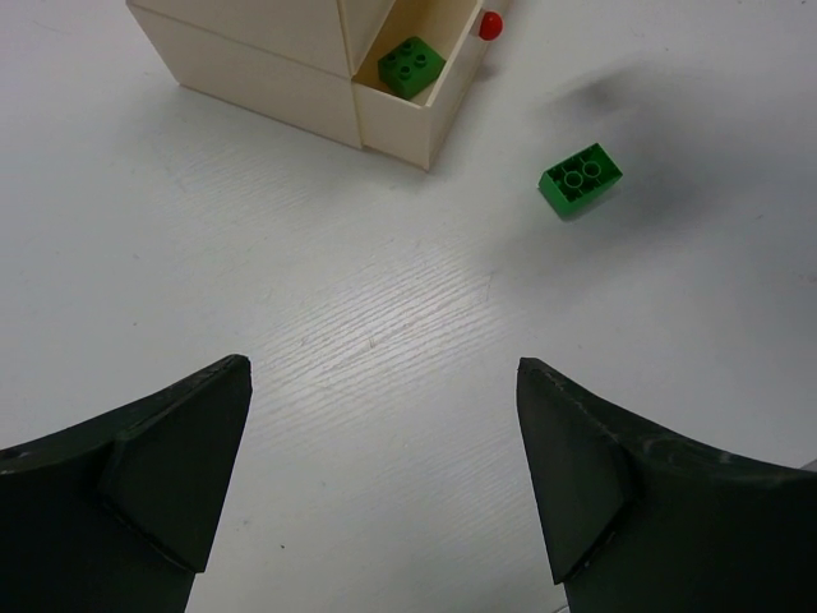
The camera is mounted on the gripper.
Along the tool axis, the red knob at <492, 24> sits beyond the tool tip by 31.2cm.
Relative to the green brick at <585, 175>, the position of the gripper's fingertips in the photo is lower.
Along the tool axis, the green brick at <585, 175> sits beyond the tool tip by 22.2cm.
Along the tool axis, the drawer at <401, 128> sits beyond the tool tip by 23.4cm.
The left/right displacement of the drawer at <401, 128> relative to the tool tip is 0.5cm to the right.
